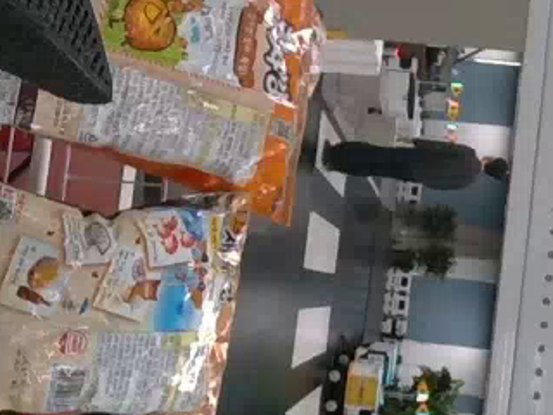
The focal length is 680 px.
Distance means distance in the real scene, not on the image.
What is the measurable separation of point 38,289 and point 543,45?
14.05 inches

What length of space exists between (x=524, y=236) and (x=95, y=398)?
29.4 centimetres

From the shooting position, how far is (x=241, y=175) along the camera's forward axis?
47.7 cm

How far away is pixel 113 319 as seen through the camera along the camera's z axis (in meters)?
0.420

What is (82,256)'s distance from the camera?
0.407 meters

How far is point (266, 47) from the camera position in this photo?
0.478 metres

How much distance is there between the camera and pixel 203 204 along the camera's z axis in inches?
18.41

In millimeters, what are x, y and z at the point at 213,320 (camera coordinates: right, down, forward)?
(-42, 77, 467)

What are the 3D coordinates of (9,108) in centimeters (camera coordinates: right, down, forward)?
(-15.1, -5.6, 42.0)

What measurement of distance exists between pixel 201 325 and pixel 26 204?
0.429 feet

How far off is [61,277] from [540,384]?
0.308m

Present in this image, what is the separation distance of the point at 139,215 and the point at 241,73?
0.116m

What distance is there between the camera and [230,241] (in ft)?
1.562

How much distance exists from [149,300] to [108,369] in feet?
0.157

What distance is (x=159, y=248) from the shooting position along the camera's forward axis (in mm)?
433

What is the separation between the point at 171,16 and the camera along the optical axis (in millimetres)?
443

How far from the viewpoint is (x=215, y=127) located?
46.1cm

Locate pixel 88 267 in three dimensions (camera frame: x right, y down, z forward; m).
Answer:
(-0.106, 0.035, 0.409)
